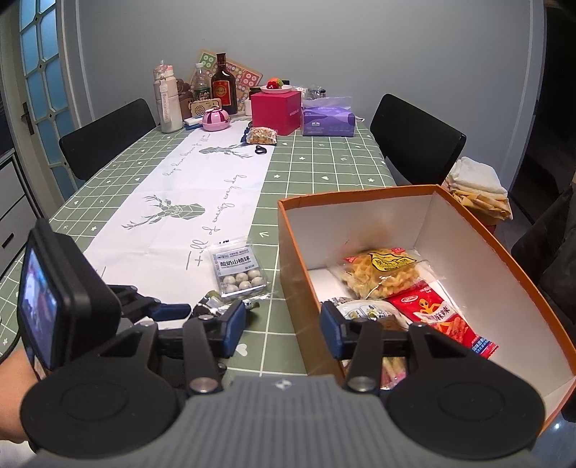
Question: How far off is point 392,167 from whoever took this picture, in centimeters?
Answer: 81.1 centimeters

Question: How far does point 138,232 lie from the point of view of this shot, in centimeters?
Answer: 42.3 centimeters

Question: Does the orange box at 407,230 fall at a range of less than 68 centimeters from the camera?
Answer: yep

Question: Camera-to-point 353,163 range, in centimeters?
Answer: 59.5 centimeters

